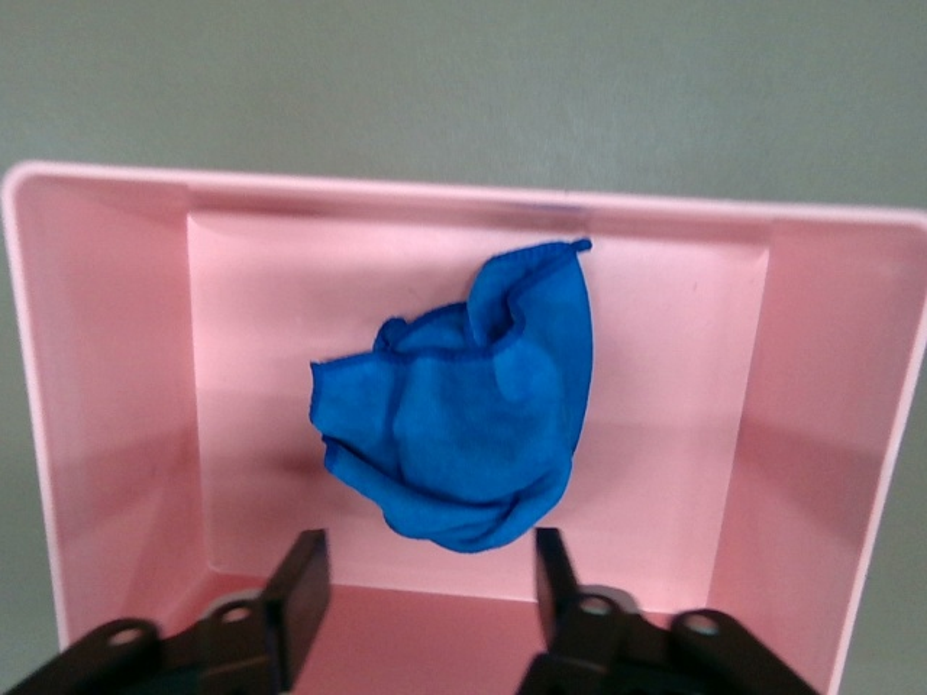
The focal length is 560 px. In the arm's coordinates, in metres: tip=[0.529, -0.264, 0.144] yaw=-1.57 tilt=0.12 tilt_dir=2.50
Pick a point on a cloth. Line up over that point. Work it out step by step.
Cloth: pixel (452, 423)
Going straight down, the gripper lands at: (456, 435)
Offset right in the image ≈ -0.002 m
Offset up in the image ≈ 0.005 m
Image right, in the arm's axes = (cos(yaw), sin(yaw)) = (cos(-1.57), sin(-1.57)) = (0.001, -1.000)
Image up, in the arm's axes = (-sin(yaw), cos(yaw)) = (1.000, 0.001)
Move = offset right × image right + offset up × image up = -0.002 × (0.001, -1.000) + 0.005 × (1.000, 0.001) = (0.005, 0.002) m
New position = tip + move = (0.529, -0.264) + (0.005, 0.002) = (0.534, -0.262) m
Length of the move = √(0.005² + 0.002²) = 0.005 m
Lined up to begin with (within 0.02 m)? 0.005 < 0.02, so yes
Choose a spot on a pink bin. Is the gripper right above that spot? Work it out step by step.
Pink bin: pixel (181, 296)
Going straight down, the gripper lands at: (456, 435)
Offset right in the image ≈ -0.147 m
Offset up in the image ≈ 0.061 m
Image right, in the arm's axes = (cos(yaw), sin(yaw)) = (cos(-1.57), sin(-1.57)) = (0.001, -1.000)
Image up, in the arm's axes = (-sin(yaw), cos(yaw)) = (1.000, 0.001)
Move = offset right × image right + offset up × image up = -0.147 × (0.001, -1.000) + 0.061 × (1.000, 0.001) = (0.061, 0.147) m
New position = tip + move = (0.529, -0.264) + (0.061, 0.147) = (0.590, -0.117) m
Length of the move = √(0.061² + 0.147²) = 0.159 m
Lined up (within 0.02 m)? 0.159 ≥ 0.02, so no
